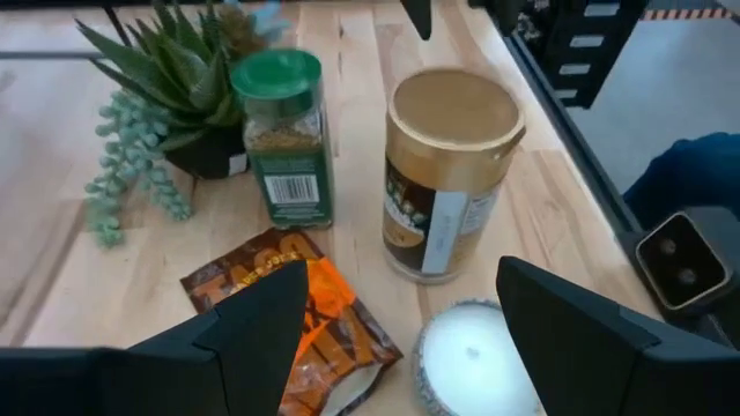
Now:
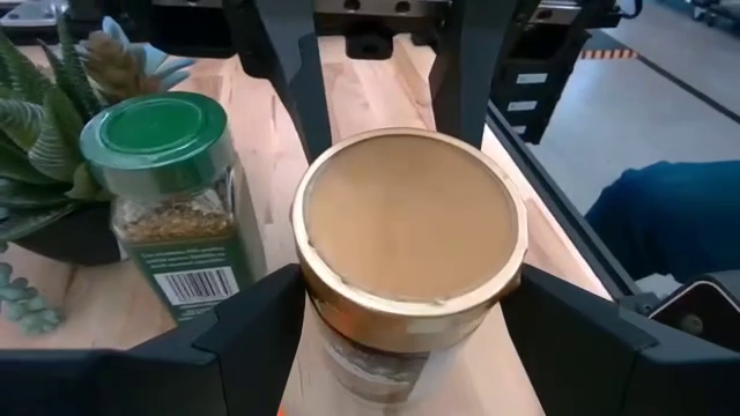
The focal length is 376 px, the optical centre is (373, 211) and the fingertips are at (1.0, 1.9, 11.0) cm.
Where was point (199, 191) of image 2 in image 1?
[301, 117]
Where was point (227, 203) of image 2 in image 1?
[317, 128]
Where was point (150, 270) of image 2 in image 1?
[263, 174]
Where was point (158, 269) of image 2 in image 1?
[268, 173]
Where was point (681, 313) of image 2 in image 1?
[660, 239]
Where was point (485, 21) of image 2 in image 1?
out of view
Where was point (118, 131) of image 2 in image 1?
[255, 72]
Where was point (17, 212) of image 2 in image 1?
[175, 130]
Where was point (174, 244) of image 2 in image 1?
[280, 155]
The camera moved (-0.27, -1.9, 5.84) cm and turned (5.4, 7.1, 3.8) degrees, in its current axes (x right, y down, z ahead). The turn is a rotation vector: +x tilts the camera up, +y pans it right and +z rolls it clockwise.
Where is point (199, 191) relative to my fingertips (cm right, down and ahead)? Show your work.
Same point in image 1: (301, 117)
Lens distortion: small
Without the rotation = (301, 117) rotated by (-5.4, -7.1, -3.8) degrees = (248, 158)
Disparity in x = 248 - 199 = 49 px
Pixels from centre = 248 - 373 = -125 px
Depth = (focal length * move right - pixels from centre * move ahead) / disparity = (376 * (-0.27) - (-125) * 5.84) / 49 = (-101.52 - (-730)) / 49 = 628.48 / 49 = 12.8 cm
Right of the camera = (x - centre x) * depth / focal length = (199 - 373) * 12.8 / 376 = -5.9 cm
Down from the camera = (y - centre y) * depth / focal length = (191 - 211) * 12.8 / 376 = -0.7 cm
Offset = (right, down, depth) - fingertips = (-5.9, -0.7, 12.8) - (1.0, 1.9, 11.0) = (-6.9, -2.6, 1.8) cm
Is that point where the fingertips would close? no
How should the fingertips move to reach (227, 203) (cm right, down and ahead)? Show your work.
Same point in image 1: (317, 128)
Lens distortion: small
Without the rotation = (317, 128) rotated by (-5.4, -7.1, -3.8) degrees = (265, 168)
Disparity in x = 265 - 227 = 38 px
Pixels from centre = 265 - 373 = -108 px
Depth = (focal length * move right - pixels from centre * move ahead) / disparity = (376 * (-0.27) - (-108) * 5.84) / 38 = (-101.52 - (-630.72)) / 38 = 529.2 / 38 = 13.9 cm
Right of the camera = (x - centre x) * depth / focal length = (227 - 373) * 13.9 / 376 = -5.4 cm
Down from the camera = (y - centre y) * depth / focal length = (203 - 211) * 13.9 / 376 = -0.3 cm
Offset = (right, down, depth) - fingertips = (-5.4, -0.3, 13.9) - (1.0, 1.9, 11.0) = (-6.4, -2.2, 2.9) cm
Is that point where the fingertips would close? no
